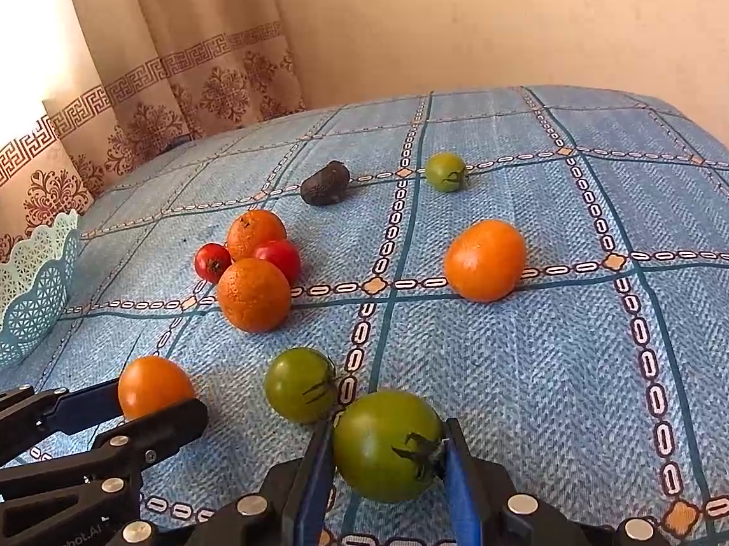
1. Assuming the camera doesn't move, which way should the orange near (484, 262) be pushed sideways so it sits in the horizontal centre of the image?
left
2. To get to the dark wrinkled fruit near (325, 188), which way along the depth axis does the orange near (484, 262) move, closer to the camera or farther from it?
farther
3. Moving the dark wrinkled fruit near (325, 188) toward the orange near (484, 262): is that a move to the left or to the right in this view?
right
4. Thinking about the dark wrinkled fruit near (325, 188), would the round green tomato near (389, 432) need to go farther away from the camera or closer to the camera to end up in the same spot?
farther
